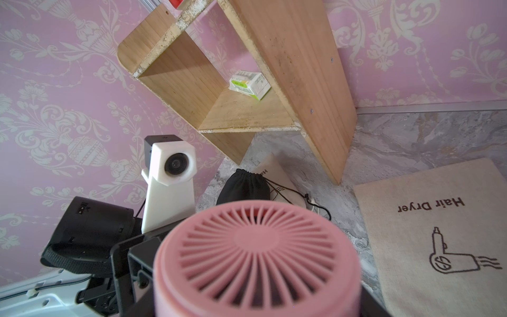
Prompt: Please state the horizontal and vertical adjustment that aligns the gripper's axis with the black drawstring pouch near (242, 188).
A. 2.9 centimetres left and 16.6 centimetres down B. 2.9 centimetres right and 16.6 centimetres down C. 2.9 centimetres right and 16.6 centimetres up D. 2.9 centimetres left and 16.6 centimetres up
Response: A. 2.9 centimetres left and 16.6 centimetres down

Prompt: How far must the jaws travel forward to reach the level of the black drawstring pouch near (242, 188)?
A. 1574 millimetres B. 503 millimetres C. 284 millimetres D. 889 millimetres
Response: C. 284 millimetres

